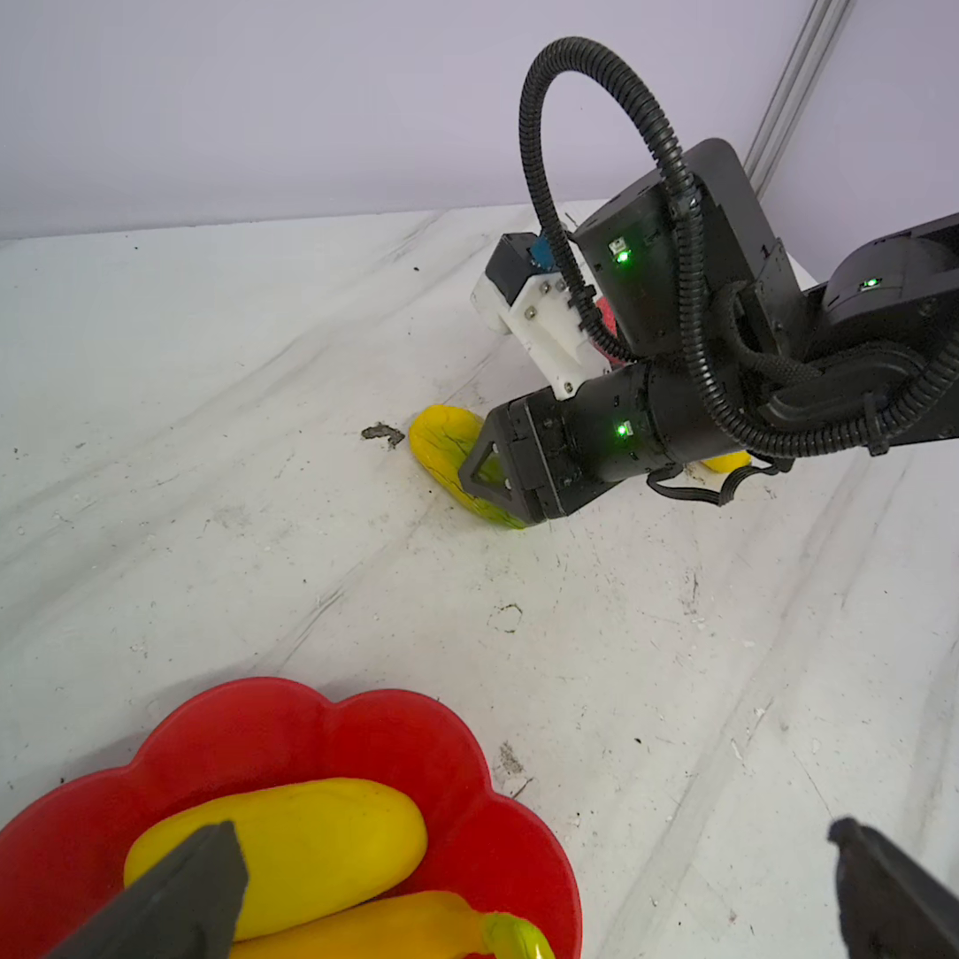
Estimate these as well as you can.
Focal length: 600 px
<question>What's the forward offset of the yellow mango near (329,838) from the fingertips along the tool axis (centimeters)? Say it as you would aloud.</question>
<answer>eleven centimetres</answer>
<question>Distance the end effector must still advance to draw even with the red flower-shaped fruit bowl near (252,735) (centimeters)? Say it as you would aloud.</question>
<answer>sixteen centimetres</answer>
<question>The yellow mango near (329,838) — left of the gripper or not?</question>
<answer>yes</answer>
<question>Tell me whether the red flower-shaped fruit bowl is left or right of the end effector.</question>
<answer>left</answer>
